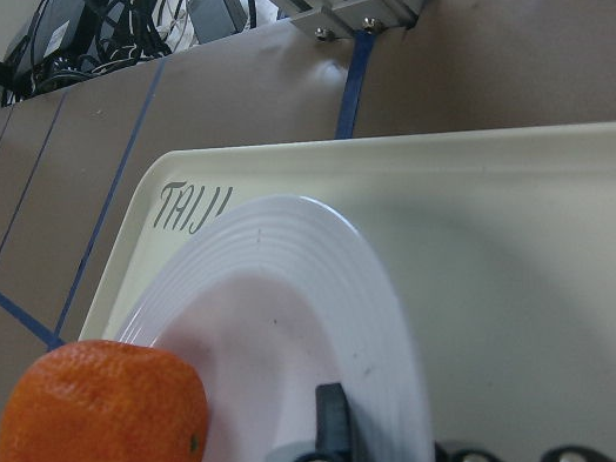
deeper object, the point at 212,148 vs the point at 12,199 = point at 12,199
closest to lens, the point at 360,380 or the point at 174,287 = point at 360,380
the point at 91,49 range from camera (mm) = 717
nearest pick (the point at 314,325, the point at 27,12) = point at 314,325
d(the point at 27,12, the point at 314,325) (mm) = 1249
